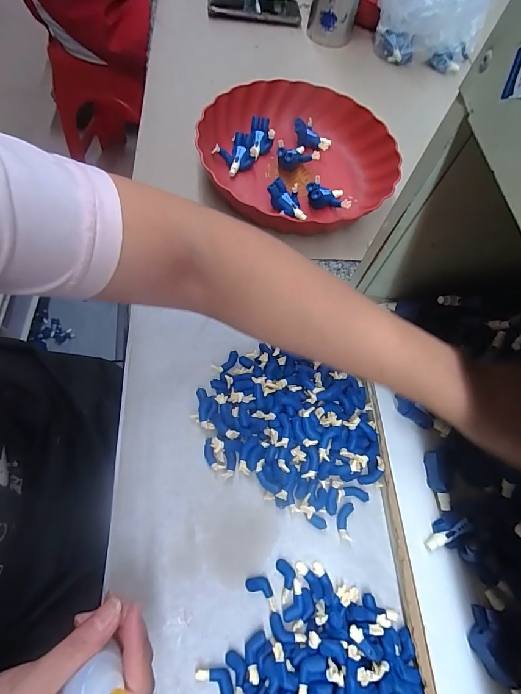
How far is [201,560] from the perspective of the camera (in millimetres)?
277

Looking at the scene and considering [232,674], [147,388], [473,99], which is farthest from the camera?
[147,388]

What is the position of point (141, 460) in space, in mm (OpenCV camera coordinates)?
(-102, 98, 302)

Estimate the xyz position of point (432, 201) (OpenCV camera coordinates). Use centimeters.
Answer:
(12.9, -10.9, 26.2)

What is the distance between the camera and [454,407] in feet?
0.78

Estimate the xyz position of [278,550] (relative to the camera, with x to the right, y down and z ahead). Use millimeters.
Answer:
(15, 166, 285)

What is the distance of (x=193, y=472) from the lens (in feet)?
0.99

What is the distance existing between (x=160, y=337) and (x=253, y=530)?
0.649 feet

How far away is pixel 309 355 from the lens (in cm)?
26.0

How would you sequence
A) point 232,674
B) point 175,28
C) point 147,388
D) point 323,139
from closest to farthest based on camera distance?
point 232,674
point 147,388
point 323,139
point 175,28

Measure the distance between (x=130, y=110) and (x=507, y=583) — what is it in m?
1.28

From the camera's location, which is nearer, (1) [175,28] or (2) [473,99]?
(2) [473,99]

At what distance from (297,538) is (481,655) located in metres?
0.15

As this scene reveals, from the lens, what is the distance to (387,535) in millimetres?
300

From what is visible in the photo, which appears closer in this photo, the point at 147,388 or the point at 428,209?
the point at 428,209

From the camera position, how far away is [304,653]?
24.7 cm

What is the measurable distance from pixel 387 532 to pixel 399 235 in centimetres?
25.3

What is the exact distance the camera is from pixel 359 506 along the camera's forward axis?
306mm

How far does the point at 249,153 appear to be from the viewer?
0.45 m

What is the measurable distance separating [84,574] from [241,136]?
1.647 feet

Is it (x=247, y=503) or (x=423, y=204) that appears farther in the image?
(x=247, y=503)

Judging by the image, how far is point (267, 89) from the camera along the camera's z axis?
18.25 inches

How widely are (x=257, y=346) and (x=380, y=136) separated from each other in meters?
0.33
